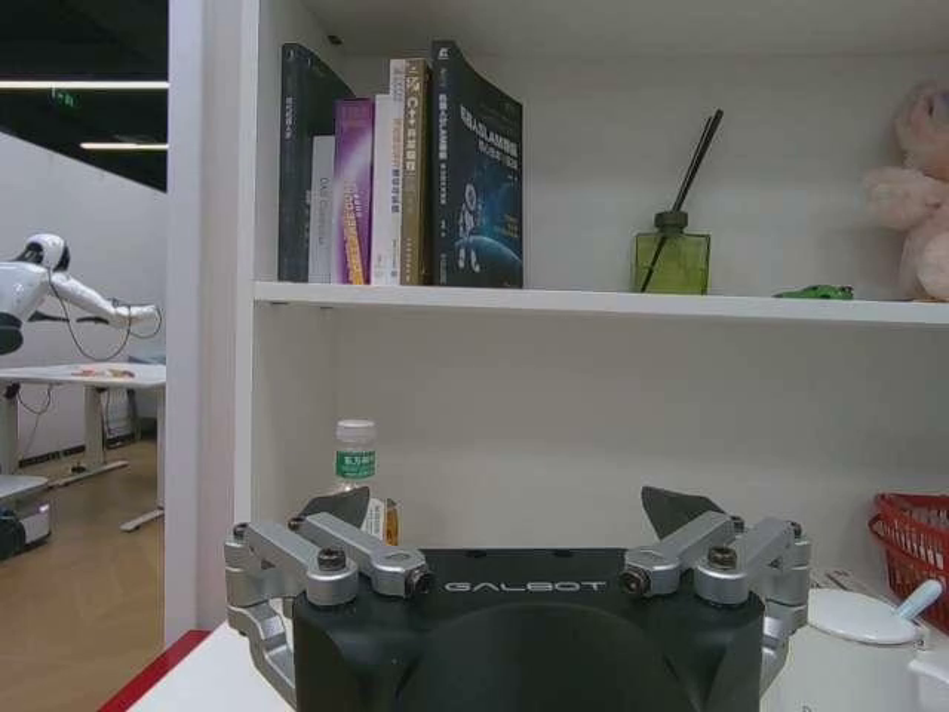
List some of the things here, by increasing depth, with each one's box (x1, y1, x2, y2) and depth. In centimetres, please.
1. white ceramic mug: [761, 589, 949, 712]; 42.0 cm
2. brown book: [400, 58, 430, 285]; 60.2 cm
3. clear plastic bottle: [331, 420, 399, 546]; 60.8 cm
4. white book: [371, 95, 400, 285]; 62.2 cm
5. green toy: [776, 285, 854, 301]; 62.4 cm
6. purple book: [334, 99, 374, 285]; 62.6 cm
7. dark blue book: [277, 43, 353, 282]; 63.5 cm
8. red plastic basket: [869, 492, 949, 633]; 64.5 cm
9. white book: [308, 135, 335, 283]; 64.9 cm
10. dark blue book: [430, 42, 523, 288]; 66.3 cm
11. green glass diffuser bottle: [632, 110, 724, 295]; 72.9 cm
12. white table: [0, 363, 166, 531]; 303.8 cm

